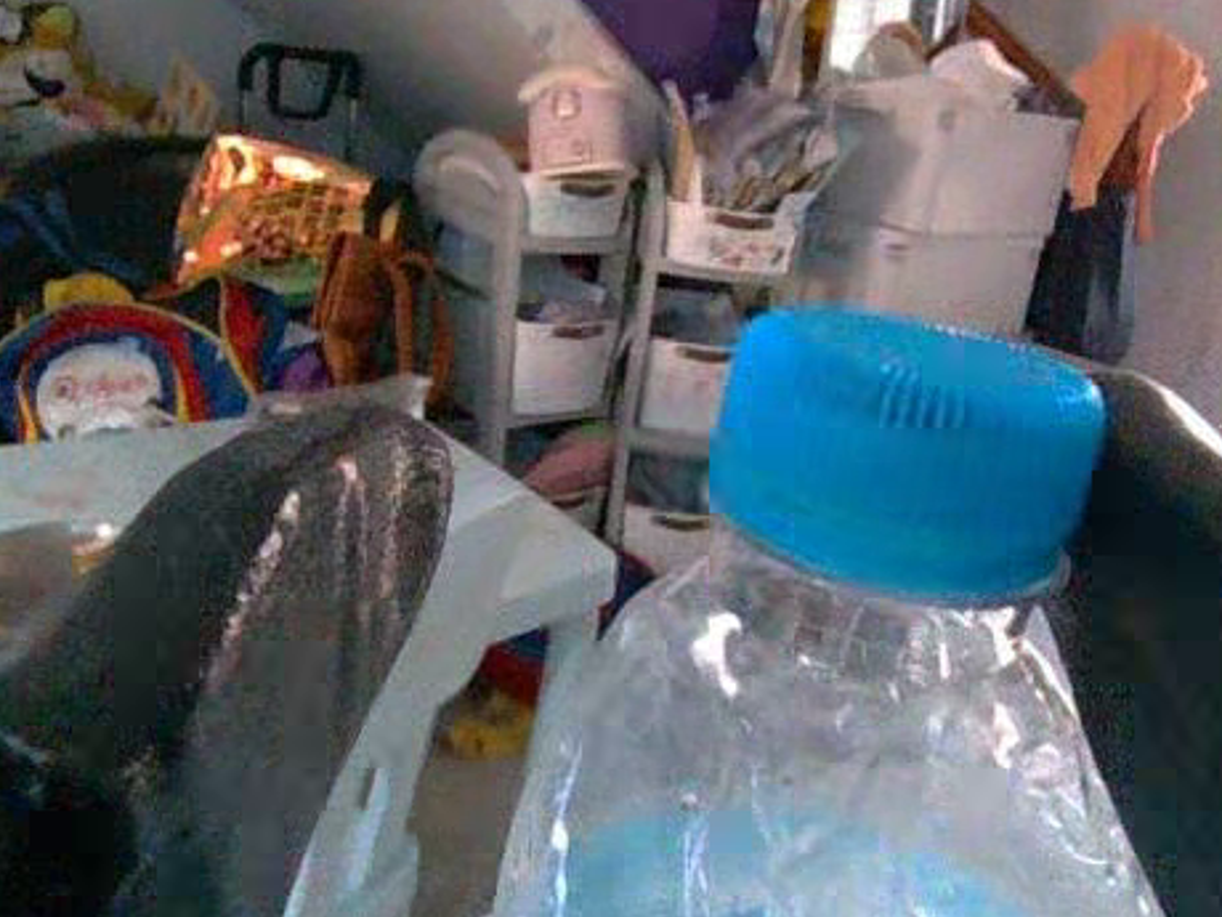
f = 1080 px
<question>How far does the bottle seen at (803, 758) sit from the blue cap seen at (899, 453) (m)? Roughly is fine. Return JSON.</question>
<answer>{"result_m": 0.04}</answer>
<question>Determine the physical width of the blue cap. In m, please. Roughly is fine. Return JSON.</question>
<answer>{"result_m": 0.03}</answer>
